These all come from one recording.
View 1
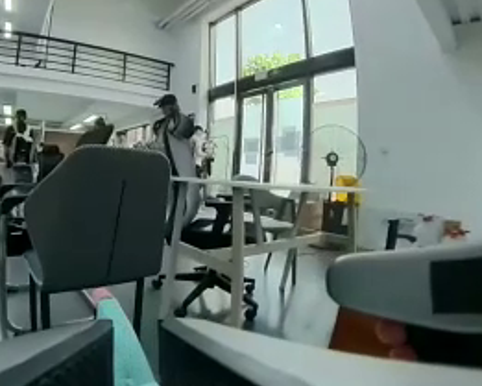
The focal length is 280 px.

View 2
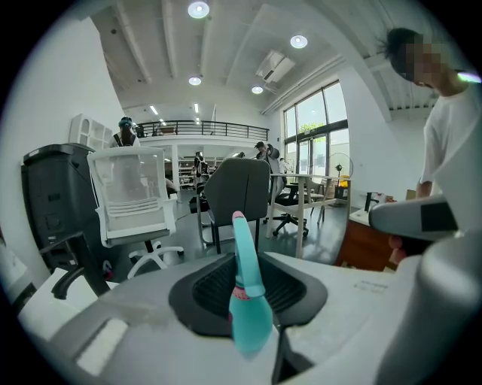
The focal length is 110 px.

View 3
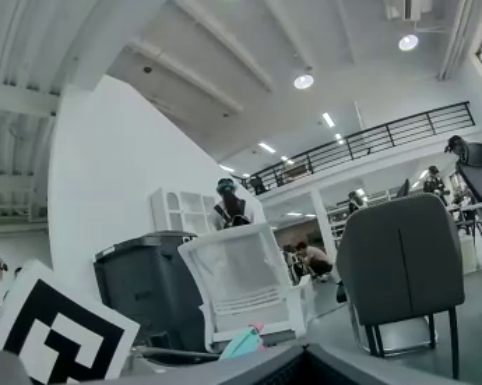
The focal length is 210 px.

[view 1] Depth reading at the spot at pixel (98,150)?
The picture puts the spot at pixel (98,150) at a depth of 57 cm.
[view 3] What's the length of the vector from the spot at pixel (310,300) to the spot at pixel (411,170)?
As the crow flies, the spot at pixel (310,300) to the spot at pixel (411,170) is 540 cm.
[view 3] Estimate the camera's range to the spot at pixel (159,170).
The distance between the lens and the spot at pixel (159,170) is 310 cm.
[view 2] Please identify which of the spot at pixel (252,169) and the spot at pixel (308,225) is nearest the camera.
Comparing the spot at pixel (252,169) with the spot at pixel (308,225), the nearer to the camera is the spot at pixel (252,169).
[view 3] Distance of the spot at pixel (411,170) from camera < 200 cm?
no
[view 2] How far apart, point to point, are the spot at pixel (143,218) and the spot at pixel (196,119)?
The straight-line distance between the spot at pixel (143,218) and the spot at pixel (196,119) is 594 cm.
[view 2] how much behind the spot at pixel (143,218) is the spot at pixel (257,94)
From the camera, the spot at pixel (257,94) is more distant than the spot at pixel (143,218) by 412 cm.
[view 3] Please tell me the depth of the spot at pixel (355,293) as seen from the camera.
The spot at pixel (355,293) is at a depth of 54 cm.
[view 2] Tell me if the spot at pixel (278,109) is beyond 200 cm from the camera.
yes
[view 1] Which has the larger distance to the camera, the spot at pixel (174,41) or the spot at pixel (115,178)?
Of the spot at pixel (174,41) and the spot at pixel (115,178), the one farther from the camera is the spot at pixel (174,41).
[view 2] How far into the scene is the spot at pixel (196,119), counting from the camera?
The distance between the lens and the spot at pixel (196,119) is 472 cm.
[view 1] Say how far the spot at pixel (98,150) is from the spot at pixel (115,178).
The vector from the spot at pixel (98,150) to the spot at pixel (115,178) has a length of 8 cm.
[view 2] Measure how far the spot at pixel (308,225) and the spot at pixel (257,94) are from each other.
The Euclidean distance from the spot at pixel (308,225) to the spot at pixel (257,94) measures 635 cm.
